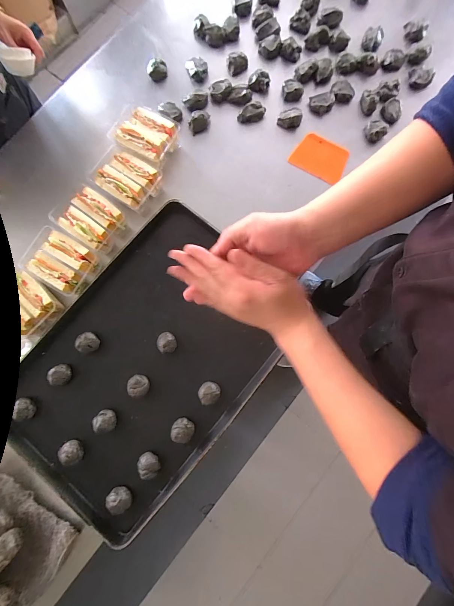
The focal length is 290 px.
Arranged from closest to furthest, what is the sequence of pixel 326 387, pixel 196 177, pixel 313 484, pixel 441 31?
pixel 326 387, pixel 196 177, pixel 441 31, pixel 313 484

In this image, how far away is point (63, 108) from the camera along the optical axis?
715mm

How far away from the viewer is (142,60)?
707 mm

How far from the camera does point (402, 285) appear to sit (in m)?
0.263

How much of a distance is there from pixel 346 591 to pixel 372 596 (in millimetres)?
105

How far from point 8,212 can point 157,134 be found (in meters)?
0.416

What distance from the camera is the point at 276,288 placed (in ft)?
1.120

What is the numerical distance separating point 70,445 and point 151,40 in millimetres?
980

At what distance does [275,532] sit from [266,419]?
1.564 ft

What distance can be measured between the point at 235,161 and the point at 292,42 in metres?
0.355

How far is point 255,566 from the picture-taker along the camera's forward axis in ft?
4.248

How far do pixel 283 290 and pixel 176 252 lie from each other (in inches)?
5.76

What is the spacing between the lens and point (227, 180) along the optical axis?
2.216 feet

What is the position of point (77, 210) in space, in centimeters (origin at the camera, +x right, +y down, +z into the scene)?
(-31.5, -19.6, 60.2)

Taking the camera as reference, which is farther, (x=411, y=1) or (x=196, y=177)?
(x=411, y=1)

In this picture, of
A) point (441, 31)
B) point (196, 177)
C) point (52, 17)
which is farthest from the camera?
point (52, 17)

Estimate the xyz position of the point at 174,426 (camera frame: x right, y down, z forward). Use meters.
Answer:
(-0.104, 0.246, 0.567)

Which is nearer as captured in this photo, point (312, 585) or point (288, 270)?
point (288, 270)

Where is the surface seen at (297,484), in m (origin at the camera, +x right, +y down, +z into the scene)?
(0.311, 0.803, 1.261)

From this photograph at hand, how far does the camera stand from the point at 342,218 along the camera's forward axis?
12.99 inches

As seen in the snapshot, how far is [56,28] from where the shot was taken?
1.735 meters

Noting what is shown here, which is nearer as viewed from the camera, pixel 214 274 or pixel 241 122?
pixel 214 274

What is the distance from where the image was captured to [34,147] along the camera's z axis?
0.727m
